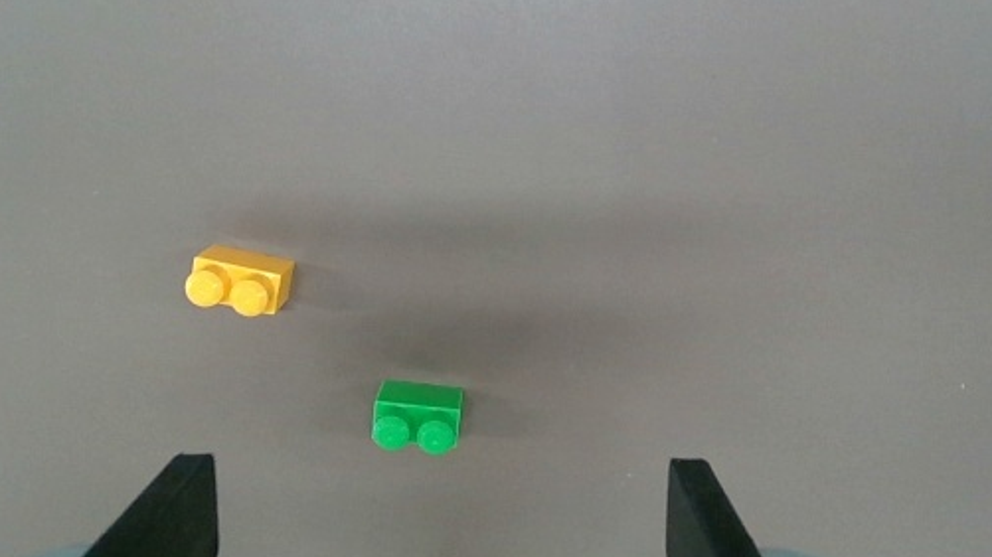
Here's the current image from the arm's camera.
(1) If the green two-stud brick @ (x=415, y=413) were packed so it is in the same image column as the yellow block @ (x=248, y=281), would that mean pushing it right?
Solution: no
(2) Ranked by vertical place in the image, with rank 1 nearest the top edge, which of the green two-stud brick @ (x=415, y=413) or the yellow block @ (x=248, y=281) has the lower-numbered rank?
Solution: the yellow block
(3) Reading the picture as a north-up map, is the yellow block @ (x=248, y=281) further south than the green two-stud brick @ (x=415, y=413)?
Solution: no
(4) If the picture were mirrored vertically, on which side of the green two-stud brick @ (x=415, y=413) would the yellow block @ (x=248, y=281) show up, right or left?
Solution: left
